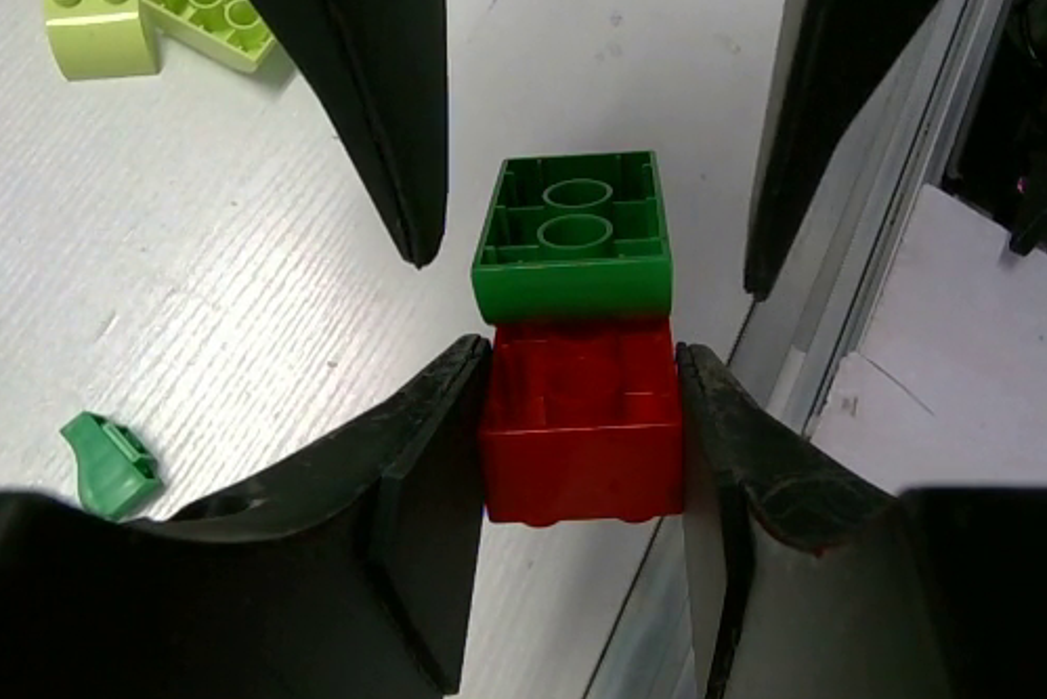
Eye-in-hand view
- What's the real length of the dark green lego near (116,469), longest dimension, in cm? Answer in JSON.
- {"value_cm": 3.5}
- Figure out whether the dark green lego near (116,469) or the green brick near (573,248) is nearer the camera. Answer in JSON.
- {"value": "green brick"}
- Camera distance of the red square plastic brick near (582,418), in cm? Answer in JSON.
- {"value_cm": 13.0}
